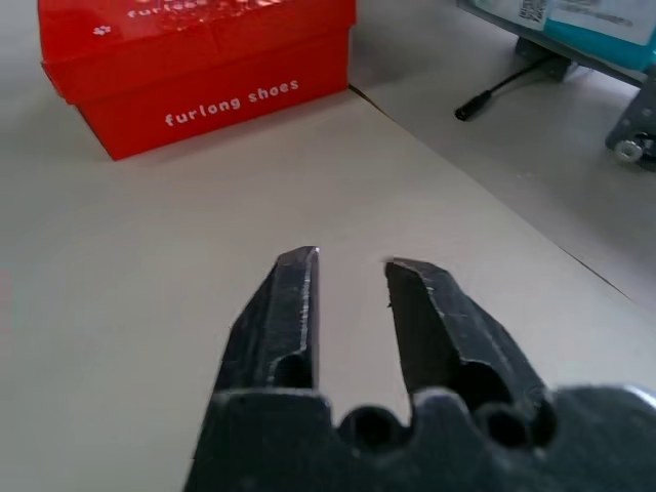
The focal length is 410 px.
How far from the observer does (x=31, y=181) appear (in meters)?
0.289

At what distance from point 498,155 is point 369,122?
0.315 feet

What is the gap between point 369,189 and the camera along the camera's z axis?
0.875ft

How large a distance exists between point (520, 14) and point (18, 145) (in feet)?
1.239

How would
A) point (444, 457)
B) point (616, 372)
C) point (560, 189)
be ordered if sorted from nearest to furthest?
point (444, 457), point (616, 372), point (560, 189)

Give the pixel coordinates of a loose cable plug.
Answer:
[475, 104]

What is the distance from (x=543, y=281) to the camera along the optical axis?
0.221 meters

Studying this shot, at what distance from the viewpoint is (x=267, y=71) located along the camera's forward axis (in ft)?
0.964

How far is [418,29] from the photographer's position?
1.269 feet

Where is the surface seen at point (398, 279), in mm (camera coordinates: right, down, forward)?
(18, 8, 95)

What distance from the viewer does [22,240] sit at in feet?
0.835

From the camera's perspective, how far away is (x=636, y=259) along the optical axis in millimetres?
226

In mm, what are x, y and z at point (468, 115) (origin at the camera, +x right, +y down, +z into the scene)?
(110, -98, 304)

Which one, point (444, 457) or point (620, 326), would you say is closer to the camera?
point (444, 457)

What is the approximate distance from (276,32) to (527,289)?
22.8cm

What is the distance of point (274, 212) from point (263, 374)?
199 mm

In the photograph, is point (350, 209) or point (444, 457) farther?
point (350, 209)

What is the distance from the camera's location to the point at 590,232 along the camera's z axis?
0.240 m
